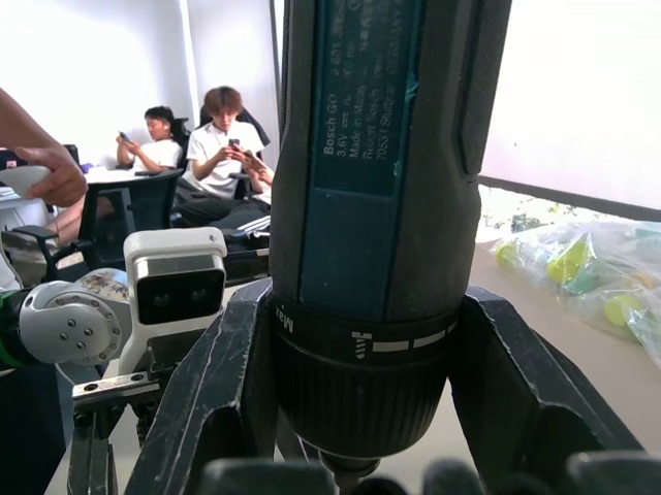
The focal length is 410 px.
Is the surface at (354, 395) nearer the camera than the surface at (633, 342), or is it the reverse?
The surface at (354, 395) and the surface at (633, 342) differ in depth, and the closer of them is the surface at (354, 395).

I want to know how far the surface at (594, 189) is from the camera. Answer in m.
The range from the camera to the surface at (594, 189) is 0.911 meters.

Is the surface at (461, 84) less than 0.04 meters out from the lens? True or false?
False

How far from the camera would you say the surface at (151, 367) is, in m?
The distance between the camera and the surface at (151, 367) comes out to 0.202 meters.

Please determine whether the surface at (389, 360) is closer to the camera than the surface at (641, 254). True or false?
True

